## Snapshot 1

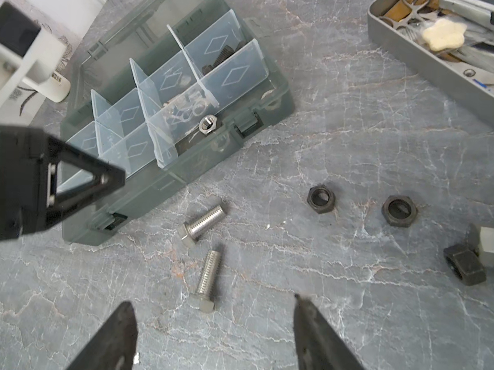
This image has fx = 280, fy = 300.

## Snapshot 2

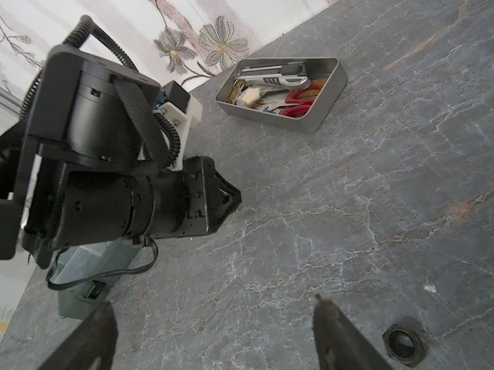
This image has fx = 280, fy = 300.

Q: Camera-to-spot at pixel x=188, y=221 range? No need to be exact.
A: I'd estimate 10 in.
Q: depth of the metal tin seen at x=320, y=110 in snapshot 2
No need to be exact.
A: Depth: 13 in.
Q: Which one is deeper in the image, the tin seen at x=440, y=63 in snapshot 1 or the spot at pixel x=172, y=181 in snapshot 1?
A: The spot at pixel x=172, y=181 in snapshot 1 is the more distant one.
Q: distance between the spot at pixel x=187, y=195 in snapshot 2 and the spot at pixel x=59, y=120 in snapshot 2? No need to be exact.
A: approx 5 in
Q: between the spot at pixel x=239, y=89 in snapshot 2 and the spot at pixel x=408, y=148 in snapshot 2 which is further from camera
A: The spot at pixel x=239, y=89 in snapshot 2 is deeper.
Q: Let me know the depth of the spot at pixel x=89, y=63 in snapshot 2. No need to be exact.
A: It's 6 in away.
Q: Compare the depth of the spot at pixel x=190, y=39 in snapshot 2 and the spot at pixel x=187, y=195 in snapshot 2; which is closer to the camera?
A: It looks like the spot at pixel x=187, y=195 in snapshot 2 is nearer.
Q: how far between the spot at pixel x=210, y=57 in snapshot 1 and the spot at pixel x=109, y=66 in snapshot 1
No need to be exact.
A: Looks like 10 in.
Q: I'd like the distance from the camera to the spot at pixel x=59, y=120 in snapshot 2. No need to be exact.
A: 6 in.
